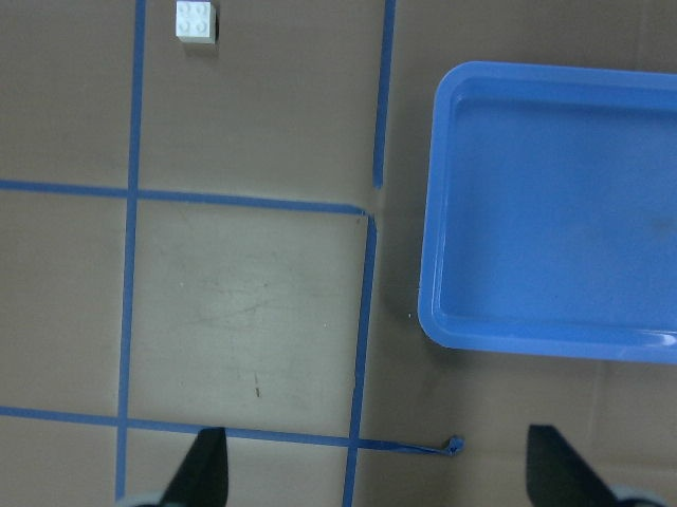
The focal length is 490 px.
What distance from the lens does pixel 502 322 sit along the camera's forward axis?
1.609 feet

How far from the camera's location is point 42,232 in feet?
1.63

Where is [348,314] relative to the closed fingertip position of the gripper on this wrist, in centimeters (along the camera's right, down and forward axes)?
(-0.5, 0.2, 33.6)

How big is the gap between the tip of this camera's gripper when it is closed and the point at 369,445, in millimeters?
376

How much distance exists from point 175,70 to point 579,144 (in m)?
0.40

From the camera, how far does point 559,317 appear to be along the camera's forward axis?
489 mm

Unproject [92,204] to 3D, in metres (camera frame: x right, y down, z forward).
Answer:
(-0.249, -0.051, 0.491)

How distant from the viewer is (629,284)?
48.3 cm

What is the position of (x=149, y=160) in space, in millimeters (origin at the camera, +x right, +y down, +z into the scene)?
(-190, -95, 486)

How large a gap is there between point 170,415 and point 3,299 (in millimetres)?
209

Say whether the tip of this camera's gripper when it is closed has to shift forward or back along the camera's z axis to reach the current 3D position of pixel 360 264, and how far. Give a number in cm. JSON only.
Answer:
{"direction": "forward", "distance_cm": 33.0}

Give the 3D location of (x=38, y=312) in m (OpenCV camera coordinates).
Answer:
(-0.311, 0.058, 0.504)

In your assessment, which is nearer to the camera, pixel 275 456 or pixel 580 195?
pixel 580 195

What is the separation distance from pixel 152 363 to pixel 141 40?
1.058 ft

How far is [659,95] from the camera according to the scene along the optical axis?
17.64 inches

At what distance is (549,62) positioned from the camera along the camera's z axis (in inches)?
18.38

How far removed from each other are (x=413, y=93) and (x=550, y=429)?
391 mm

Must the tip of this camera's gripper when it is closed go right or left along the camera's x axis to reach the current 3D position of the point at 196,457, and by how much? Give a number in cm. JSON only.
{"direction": "left", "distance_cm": 4.9}

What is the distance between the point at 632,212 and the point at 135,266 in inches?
19.43

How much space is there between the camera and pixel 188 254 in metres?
0.49

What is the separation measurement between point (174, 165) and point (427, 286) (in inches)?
10.83

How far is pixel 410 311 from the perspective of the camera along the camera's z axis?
19.44 inches

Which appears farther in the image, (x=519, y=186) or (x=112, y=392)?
(x=112, y=392)

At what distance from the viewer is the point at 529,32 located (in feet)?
1.52
